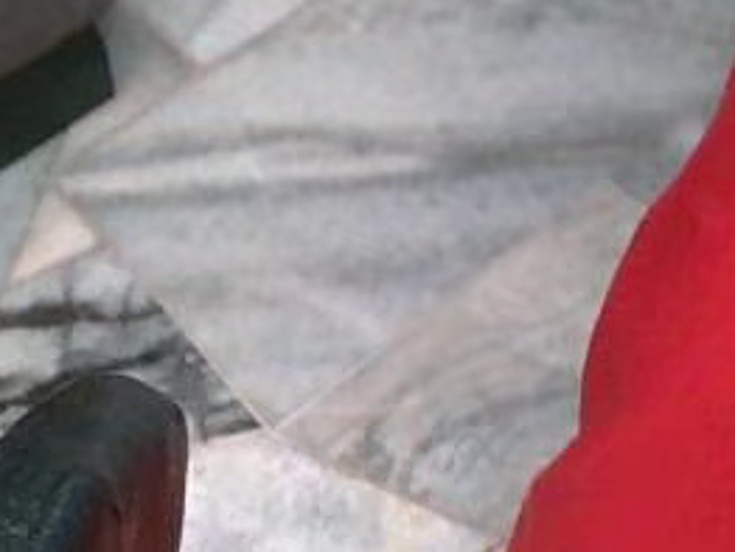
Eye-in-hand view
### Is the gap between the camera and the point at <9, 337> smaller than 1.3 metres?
Yes

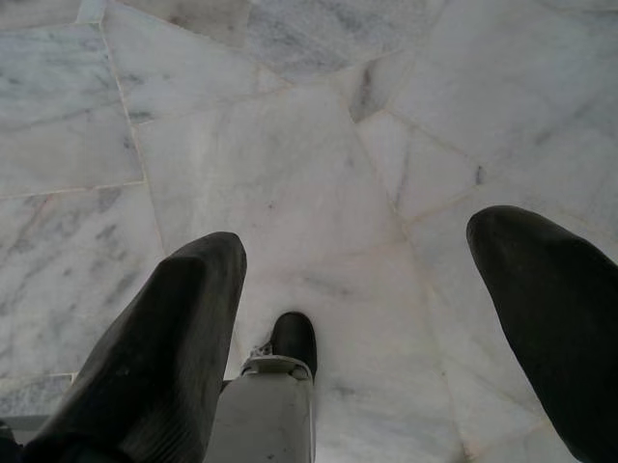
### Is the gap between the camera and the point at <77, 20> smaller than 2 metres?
Yes

